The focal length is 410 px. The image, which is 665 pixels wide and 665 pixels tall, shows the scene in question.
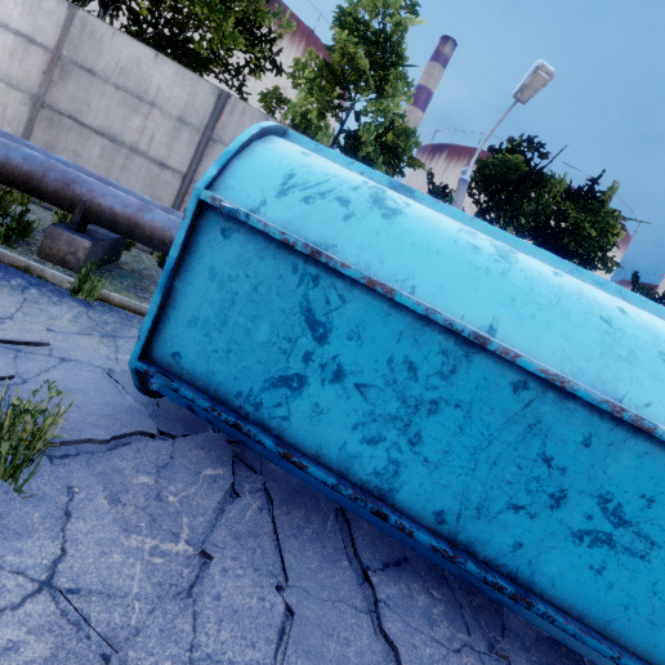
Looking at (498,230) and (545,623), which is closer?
(545,623)

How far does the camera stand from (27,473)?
2.69 meters

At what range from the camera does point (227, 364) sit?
9.93 feet

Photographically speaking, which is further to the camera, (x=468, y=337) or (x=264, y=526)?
(x=264, y=526)

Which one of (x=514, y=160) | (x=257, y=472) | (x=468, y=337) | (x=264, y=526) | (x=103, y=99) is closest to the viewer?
(x=468, y=337)

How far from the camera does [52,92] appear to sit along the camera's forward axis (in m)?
7.88

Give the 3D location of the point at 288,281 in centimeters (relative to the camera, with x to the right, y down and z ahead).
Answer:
(-29, -35, 278)

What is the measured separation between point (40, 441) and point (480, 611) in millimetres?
3372

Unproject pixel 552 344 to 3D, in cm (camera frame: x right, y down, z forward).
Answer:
(135, 7, 243)

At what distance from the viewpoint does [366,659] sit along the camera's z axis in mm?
2533

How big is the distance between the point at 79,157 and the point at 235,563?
8633mm

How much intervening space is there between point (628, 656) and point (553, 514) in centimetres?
94

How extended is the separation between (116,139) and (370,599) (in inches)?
353

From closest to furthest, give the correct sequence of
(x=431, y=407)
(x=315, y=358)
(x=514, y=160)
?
(x=431, y=407)
(x=315, y=358)
(x=514, y=160)

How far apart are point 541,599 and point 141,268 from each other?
7.64 metres

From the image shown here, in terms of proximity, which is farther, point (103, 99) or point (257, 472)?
point (103, 99)

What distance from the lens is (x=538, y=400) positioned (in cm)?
244

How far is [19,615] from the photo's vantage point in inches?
80.5

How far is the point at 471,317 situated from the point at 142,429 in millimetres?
2680

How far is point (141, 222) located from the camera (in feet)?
19.8

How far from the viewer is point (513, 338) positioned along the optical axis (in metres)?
2.45

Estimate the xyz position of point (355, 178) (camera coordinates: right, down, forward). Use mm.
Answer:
(185, -1220, 3168)

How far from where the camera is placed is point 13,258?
5324mm
